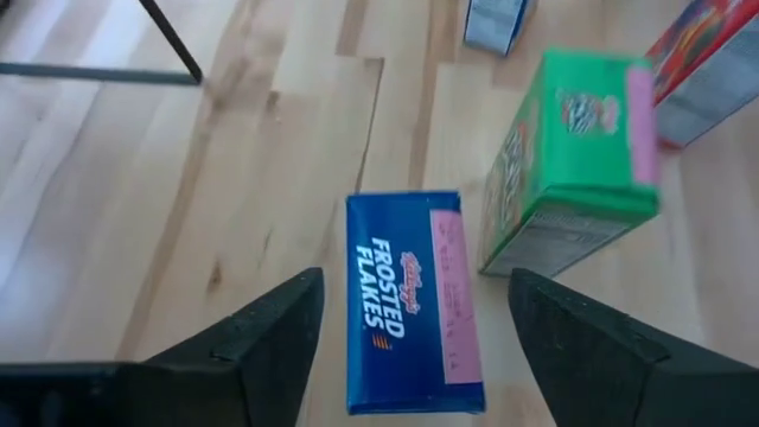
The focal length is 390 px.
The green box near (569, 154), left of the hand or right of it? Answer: right
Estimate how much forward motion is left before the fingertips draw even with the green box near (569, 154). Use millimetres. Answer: 43 mm
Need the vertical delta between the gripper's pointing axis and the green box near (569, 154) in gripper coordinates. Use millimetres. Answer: 29 mm up
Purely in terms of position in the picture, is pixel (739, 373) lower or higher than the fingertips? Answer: lower
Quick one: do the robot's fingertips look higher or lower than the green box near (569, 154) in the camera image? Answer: lower
